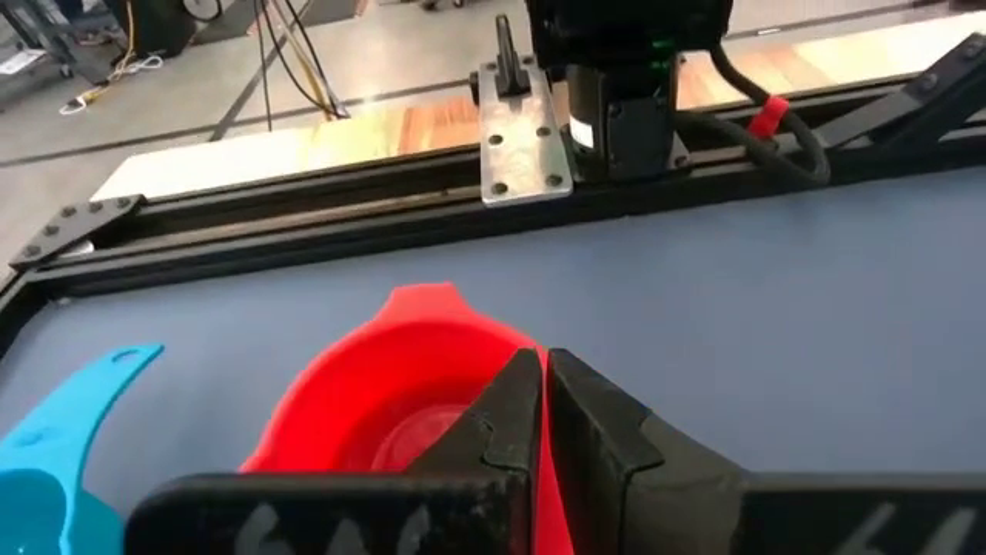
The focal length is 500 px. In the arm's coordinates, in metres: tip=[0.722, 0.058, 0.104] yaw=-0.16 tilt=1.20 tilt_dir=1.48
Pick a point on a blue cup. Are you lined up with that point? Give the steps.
Blue cup: at (36, 523)
Where the gripper would land if it went straight down: (572, 535)
Offset right in the image ≈ -0.194 m
Offset up in the image ≈ 0.007 m
Image right, in the arm's axes = (cos(yaw), sin(yaw)) = (cos(-0.16), sin(-0.16)) = (0.987, -0.159)
Image up, in the arm's axes = (-sin(yaw), cos(yaw)) = (0.159, 0.987)
Move = offset right × image right + offset up × image up = -0.194 × (0.987, -0.159) + 0.007 × (0.159, 0.987) = (-0.190, 0.038) m
New position = tip + move = (0.722, 0.058) + (-0.190, 0.038) = (0.532, 0.096) m
Distance to move = √((-0.190)² + 0.038²) = 0.194 m
Lined up (within 0.02 m)? 0.194 ≥ 0.02, so no
